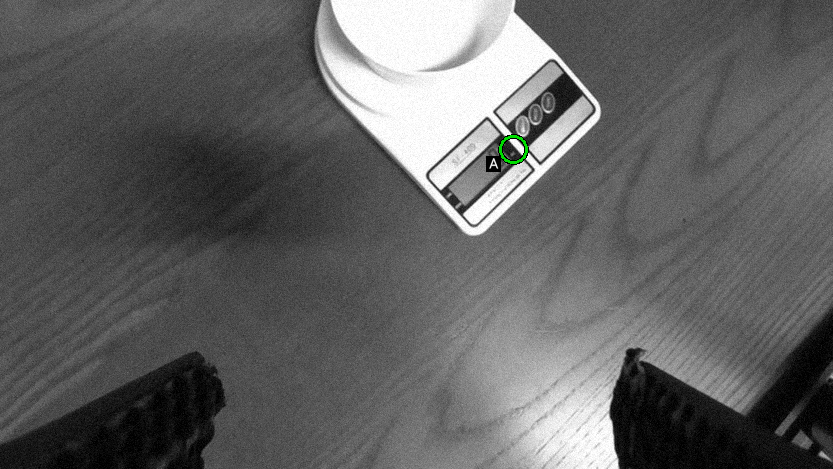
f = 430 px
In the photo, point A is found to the right of the gripper.
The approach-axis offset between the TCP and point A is 25 centimetres.
